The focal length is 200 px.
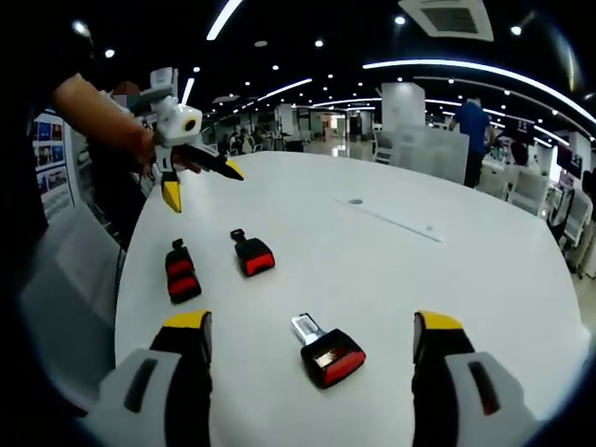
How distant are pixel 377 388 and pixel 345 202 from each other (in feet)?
1.478

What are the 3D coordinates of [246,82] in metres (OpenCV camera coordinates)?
(-1.587, -3.924, 4.077)

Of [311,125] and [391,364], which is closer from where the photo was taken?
[391,364]

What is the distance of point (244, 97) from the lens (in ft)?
16.492

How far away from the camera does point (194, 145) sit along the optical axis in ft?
0.950

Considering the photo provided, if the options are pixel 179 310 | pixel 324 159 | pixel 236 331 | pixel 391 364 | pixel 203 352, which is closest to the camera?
pixel 203 352

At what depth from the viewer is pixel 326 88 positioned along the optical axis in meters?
4.979

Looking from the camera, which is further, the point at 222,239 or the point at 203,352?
the point at 222,239

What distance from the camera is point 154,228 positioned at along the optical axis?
45.3cm

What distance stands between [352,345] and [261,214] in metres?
0.387

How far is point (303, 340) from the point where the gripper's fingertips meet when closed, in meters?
0.087

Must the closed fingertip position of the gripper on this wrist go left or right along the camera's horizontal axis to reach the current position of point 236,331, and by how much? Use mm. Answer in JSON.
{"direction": "left", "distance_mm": 85}

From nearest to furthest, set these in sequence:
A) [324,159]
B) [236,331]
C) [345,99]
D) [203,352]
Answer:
[203,352] → [236,331] → [324,159] → [345,99]

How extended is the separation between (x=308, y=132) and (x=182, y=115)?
6.140m

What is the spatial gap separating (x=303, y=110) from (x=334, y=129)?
3.944 feet

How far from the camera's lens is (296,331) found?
19.8cm

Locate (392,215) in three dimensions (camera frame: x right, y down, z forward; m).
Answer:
(0.209, -0.029, 0.438)

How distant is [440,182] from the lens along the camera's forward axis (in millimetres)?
720

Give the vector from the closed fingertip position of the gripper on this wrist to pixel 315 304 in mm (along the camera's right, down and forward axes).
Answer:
(9, 34, 108)

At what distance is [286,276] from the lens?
0.282 metres

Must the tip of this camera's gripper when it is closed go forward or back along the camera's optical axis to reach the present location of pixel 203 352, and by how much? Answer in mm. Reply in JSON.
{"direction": "back", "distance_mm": 52}

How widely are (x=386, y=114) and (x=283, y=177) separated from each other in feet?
16.660

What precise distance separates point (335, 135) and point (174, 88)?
4941mm

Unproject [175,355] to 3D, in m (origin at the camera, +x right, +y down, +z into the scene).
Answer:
(-0.058, 0.057, 0.060)

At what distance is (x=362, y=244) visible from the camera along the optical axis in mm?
343

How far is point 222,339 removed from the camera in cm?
18.5
